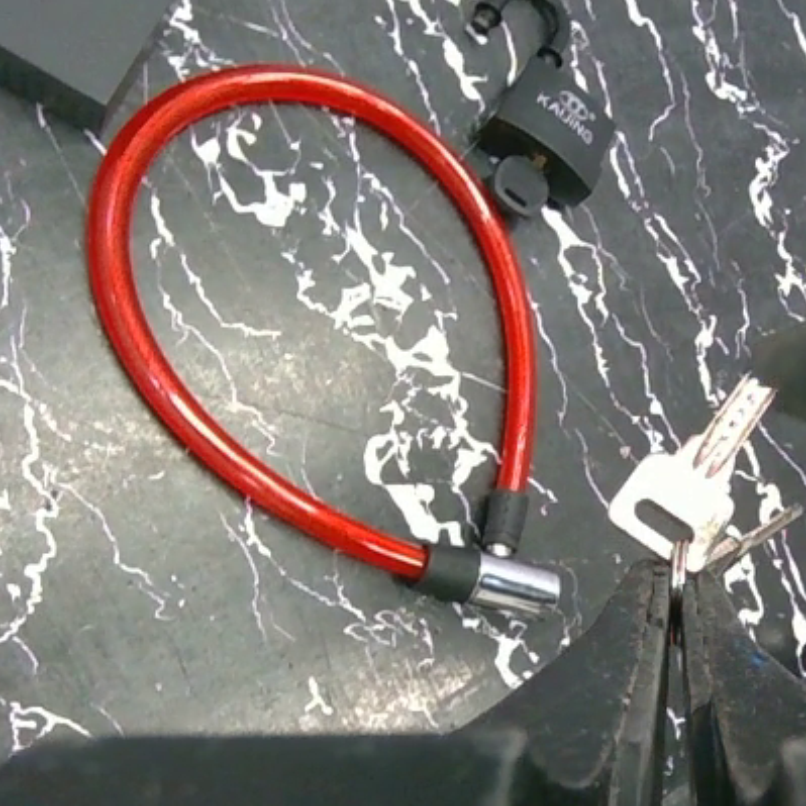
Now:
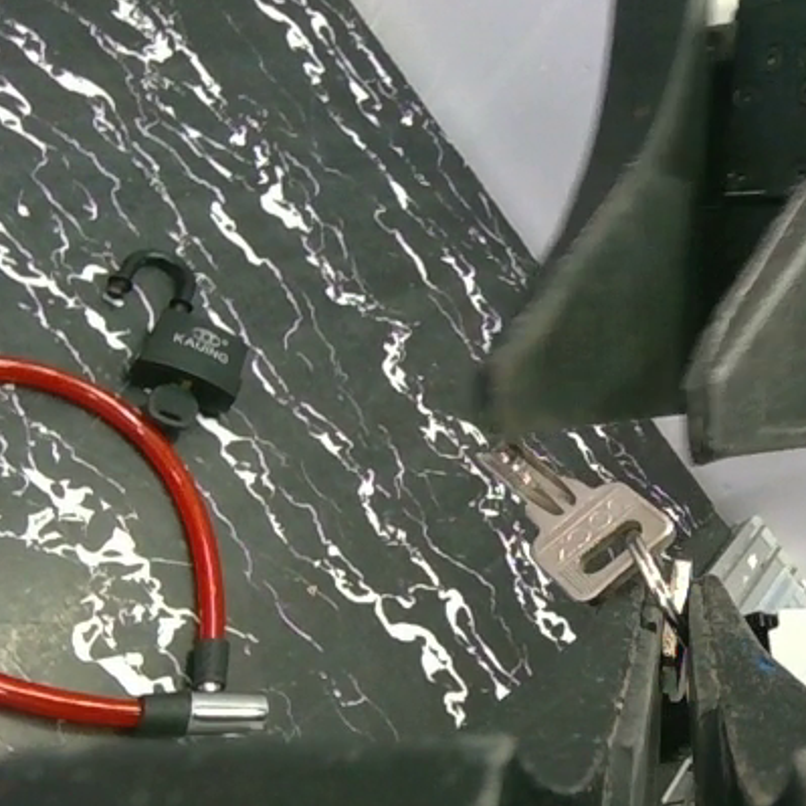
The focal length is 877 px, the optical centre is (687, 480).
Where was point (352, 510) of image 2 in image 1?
[685, 361]
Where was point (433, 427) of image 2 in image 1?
[789, 277]
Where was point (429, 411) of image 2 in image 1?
[789, 256]
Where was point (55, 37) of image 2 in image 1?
out of view
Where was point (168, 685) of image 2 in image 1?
[455, 535]
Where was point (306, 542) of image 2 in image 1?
[628, 390]
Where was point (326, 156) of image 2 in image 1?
out of view
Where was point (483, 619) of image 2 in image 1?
[797, 529]
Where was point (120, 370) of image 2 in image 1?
[468, 127]
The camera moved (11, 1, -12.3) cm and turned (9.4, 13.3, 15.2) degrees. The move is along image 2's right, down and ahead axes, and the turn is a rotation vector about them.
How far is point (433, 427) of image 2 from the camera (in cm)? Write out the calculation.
Same point in image 1: (789, 277)
Lens distortion: small
Corrected for the turn = (789, 277) rotated by (-9.4, -13.3, -15.2) degrees = (549, 430)
Disparity in x = 549 - 433 = 116 px
Pixels from centre = 549 - 687 = -138 px
Depth = (focal length * move right - pixels from centre * move ahead) / disparity = (877 * 11 - (-138) * (-12.3)) / 116 = (9647 - 1697.4) / 116 = 7949.6 / 116 = 68.5 cm
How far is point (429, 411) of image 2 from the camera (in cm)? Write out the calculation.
Same point in image 1: (789, 256)
Lens distortion: small
Corrected for the turn = (789, 256) rotated by (-9.4, -13.3, -15.2) degrees = (544, 411)
Disparity in x = 544 - 429 = 115 px
Pixels from centre = 544 - 687 = -143 px
Depth = (focal length * move right - pixels from centre * move ahead) / disparity = (877 * 11 - (-143) * (-12.3)) / 115 = (9647 - 1758.9) / 115 = 7888.1 / 115 = 68.6 cm
